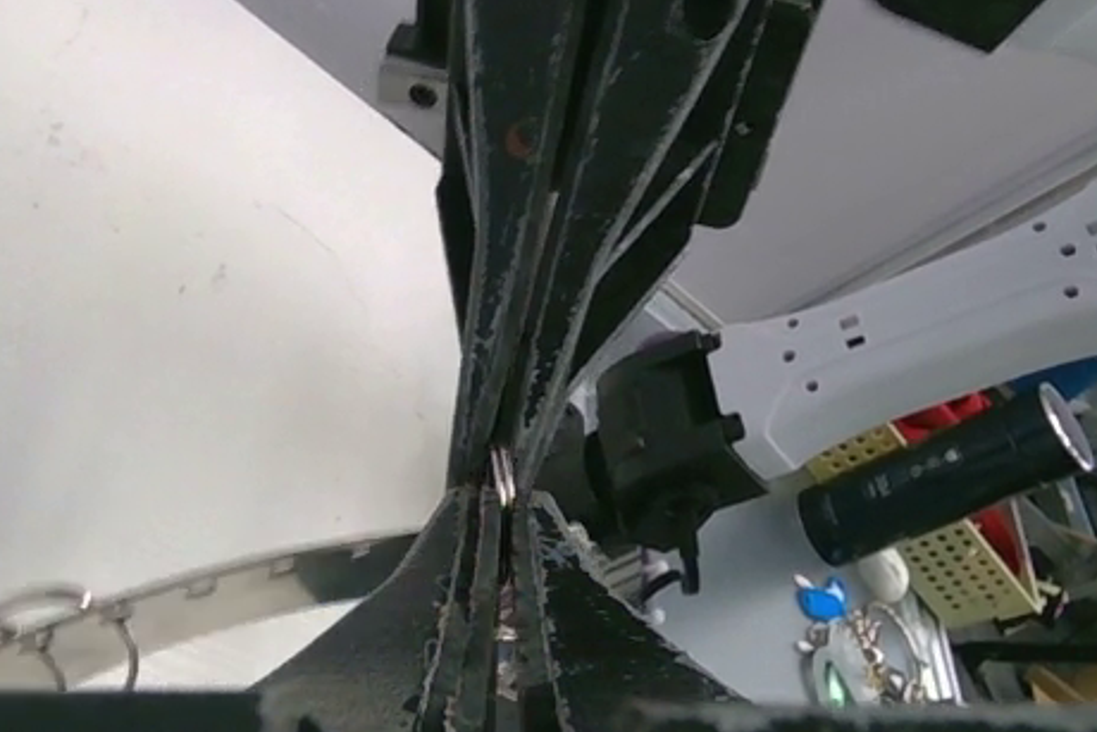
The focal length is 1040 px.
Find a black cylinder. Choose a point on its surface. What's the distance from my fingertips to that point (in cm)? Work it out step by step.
Where the fingertips would meet: at (505, 515), depth ≈ 14.9 cm
Black cylinder: at (1012, 449), depth ≈ 72.6 cm
Forward = object depth − fingertip depth = 72.6 − 14.9 = 57.7 cm
Right of the fingertips ≈ 35.1 cm
Down from the fingertips ≈ 2.6 cm
Total distance = √(forward² + right² + down²) = √(57.7² + 35.1² + 2.6²) = 67.6 cm
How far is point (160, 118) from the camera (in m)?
0.509
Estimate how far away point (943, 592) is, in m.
0.933
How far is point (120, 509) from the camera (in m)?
0.397
